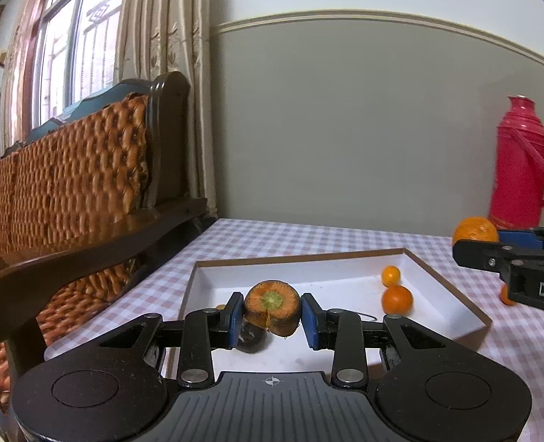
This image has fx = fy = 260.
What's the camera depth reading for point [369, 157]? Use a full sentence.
The distance between the lens and point [369, 157] is 59.9 cm.
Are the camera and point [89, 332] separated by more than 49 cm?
no
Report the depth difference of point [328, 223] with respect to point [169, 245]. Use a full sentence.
The extra depth of point [328, 223] over point [169, 245] is 11.1 cm.
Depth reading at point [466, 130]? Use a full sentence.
The distance from the camera to point [466, 130] is 49.8 cm.
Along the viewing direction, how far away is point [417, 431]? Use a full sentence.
The distance from the camera to point [417, 431] is 3.5 cm.
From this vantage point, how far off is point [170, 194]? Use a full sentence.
The depth of point [170, 194] is 60.9 cm.
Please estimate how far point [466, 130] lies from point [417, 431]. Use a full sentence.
A straight line from point [466, 130] to point [417, 431] would be 70.1 cm long.
